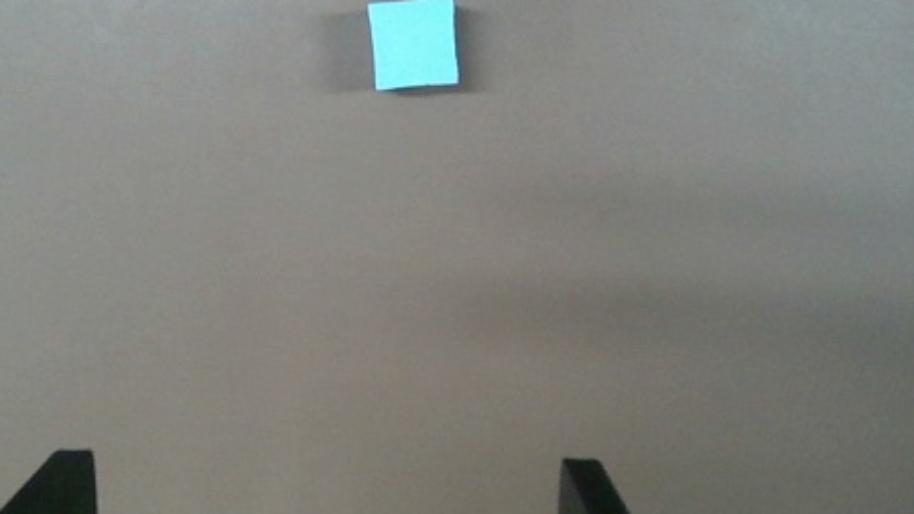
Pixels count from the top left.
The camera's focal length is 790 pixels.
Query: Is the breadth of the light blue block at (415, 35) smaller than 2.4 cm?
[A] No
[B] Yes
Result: [A]
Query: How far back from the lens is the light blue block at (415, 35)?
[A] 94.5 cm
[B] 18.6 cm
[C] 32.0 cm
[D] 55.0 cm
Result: [D]
